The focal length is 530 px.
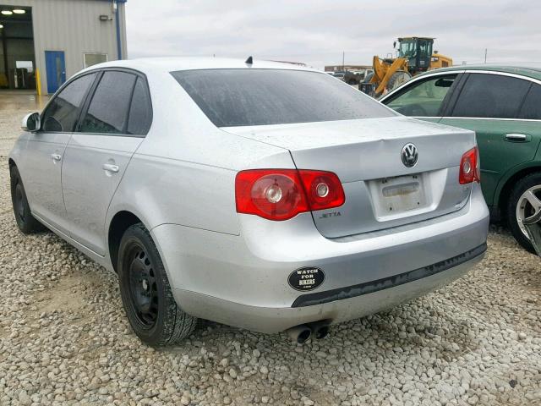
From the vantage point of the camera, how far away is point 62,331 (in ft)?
10.2

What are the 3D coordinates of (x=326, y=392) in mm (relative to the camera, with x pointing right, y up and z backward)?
(268, -905, -2525)

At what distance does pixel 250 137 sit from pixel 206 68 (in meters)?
0.89

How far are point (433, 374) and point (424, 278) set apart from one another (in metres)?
0.57

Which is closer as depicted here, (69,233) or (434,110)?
(69,233)

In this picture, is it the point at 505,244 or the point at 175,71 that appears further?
the point at 505,244

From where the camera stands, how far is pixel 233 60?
3.48 meters

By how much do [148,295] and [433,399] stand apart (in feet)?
5.02

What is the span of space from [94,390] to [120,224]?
90 centimetres

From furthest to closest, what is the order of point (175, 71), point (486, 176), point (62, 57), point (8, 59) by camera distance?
point (8, 59)
point (62, 57)
point (486, 176)
point (175, 71)

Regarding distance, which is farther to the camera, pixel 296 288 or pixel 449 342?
pixel 449 342

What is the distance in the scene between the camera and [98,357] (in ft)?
9.31

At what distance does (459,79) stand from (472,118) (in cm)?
47

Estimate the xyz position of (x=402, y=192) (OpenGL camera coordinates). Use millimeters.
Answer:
(615, 49, -2463)

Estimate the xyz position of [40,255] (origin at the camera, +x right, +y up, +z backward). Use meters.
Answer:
(-1.89, -0.44, -4.36)

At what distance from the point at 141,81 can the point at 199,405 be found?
1794 mm

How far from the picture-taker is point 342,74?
3650 cm

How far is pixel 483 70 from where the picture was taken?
4922 mm

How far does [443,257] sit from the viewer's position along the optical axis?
2.54 meters

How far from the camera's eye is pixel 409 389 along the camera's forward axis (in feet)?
8.39

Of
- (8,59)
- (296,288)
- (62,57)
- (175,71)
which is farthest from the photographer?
(8,59)

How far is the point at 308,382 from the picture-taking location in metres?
2.61

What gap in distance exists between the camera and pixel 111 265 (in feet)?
10.4
